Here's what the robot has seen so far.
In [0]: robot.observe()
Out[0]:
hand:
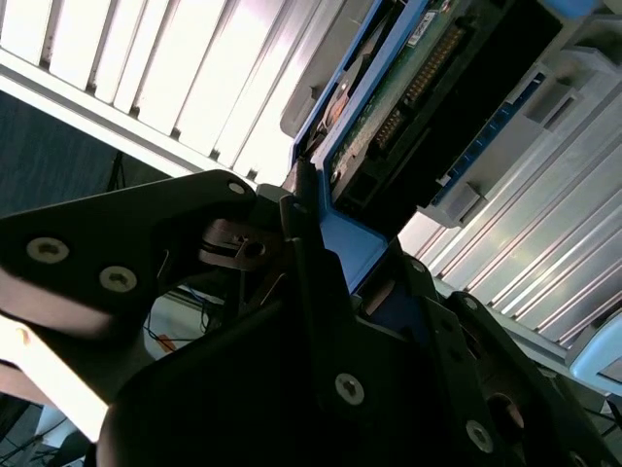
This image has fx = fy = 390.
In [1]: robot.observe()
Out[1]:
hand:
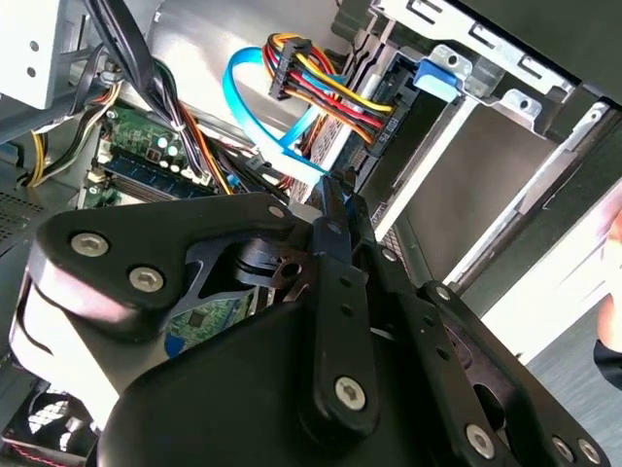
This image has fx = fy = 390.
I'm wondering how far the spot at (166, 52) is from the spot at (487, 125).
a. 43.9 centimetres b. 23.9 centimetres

b.

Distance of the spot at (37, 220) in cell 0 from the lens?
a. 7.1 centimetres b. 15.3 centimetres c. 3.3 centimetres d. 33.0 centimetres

a.

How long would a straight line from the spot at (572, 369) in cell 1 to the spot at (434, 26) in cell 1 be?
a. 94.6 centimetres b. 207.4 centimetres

b.

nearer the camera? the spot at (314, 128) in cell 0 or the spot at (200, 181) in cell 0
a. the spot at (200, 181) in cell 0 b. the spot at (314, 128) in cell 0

a.

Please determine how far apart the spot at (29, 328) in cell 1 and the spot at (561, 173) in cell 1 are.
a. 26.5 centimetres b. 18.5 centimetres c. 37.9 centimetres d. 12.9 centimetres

b.

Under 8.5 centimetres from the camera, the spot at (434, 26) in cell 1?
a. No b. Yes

a.

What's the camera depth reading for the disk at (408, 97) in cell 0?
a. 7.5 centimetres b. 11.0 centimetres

b.

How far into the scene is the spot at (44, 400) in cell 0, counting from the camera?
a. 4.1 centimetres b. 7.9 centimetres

b.

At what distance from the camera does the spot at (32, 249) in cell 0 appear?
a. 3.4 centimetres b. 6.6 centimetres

b.

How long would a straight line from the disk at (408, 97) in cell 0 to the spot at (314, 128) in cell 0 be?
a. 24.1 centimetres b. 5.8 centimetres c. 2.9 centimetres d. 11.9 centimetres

d.

